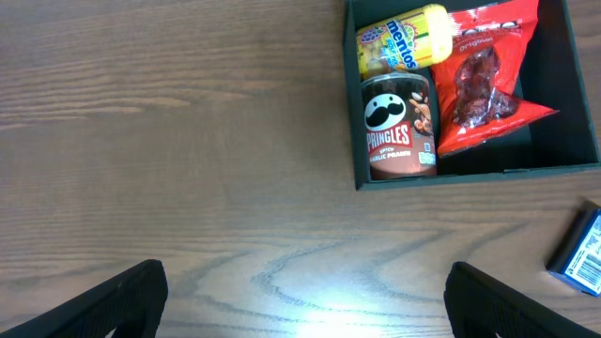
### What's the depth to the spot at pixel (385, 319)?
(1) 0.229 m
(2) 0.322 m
2

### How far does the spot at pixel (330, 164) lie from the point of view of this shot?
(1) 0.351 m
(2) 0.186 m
1

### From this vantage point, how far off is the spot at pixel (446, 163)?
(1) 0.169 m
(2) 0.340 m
2

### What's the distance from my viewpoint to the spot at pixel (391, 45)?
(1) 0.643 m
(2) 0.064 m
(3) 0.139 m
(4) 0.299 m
4

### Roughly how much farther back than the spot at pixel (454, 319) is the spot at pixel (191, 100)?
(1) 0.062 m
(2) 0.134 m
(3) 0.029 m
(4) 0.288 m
4

